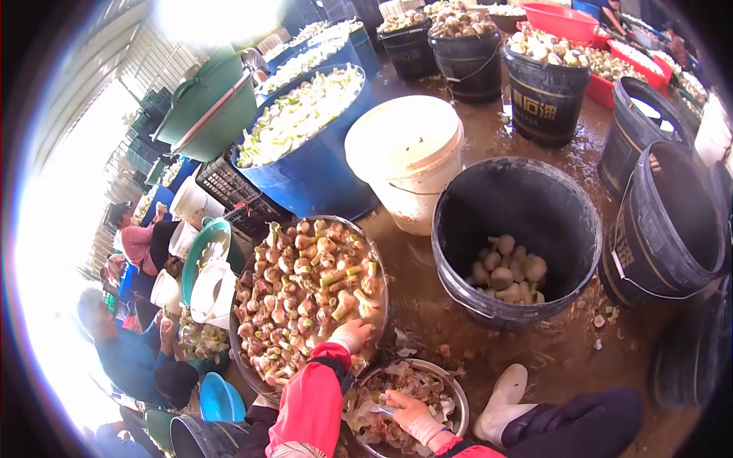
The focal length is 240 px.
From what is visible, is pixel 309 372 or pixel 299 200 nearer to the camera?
pixel 309 372

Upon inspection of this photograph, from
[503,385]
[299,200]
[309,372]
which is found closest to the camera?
[309,372]

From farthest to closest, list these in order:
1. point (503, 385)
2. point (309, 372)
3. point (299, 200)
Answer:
point (299, 200) → point (503, 385) → point (309, 372)

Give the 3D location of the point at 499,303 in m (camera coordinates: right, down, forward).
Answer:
(0.160, 0.097, 0.302)

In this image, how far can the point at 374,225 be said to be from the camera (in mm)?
920

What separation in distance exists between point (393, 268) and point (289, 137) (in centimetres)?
55.9

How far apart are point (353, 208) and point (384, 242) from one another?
189 mm

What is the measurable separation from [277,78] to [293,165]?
0.86m

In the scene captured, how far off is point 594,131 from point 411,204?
1065 millimetres

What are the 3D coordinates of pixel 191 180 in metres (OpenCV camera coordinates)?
(-1.462, -0.408, 1.272)

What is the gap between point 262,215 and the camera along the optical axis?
1.05 m

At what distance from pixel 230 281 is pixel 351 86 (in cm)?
83.2

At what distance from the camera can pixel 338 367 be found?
0.39 metres

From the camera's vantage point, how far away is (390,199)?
0.70m

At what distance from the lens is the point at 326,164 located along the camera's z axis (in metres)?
0.70

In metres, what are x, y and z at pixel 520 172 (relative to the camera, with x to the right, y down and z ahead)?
(0.281, -0.135, 0.434)

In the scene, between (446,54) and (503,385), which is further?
(446,54)

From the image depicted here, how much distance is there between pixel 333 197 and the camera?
2.790ft

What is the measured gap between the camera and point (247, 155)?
733 millimetres

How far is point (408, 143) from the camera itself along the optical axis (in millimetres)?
808

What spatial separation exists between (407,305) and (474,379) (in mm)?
319

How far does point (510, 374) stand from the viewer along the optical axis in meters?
0.49
